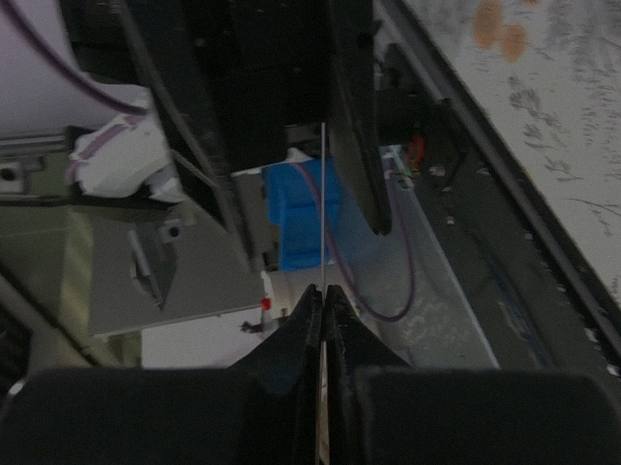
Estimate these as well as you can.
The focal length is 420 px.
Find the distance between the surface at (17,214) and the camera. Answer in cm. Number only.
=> 315.0
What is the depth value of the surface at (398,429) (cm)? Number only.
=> 3.0
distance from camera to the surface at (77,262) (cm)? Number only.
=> 365.3
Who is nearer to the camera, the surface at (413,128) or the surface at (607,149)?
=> surface at (607,149)
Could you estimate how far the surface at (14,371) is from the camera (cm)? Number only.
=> 378.3
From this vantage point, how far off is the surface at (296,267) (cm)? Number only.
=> 86.5
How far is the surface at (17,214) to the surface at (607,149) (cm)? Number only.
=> 372.3
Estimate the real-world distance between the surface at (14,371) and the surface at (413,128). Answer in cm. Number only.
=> 451.0
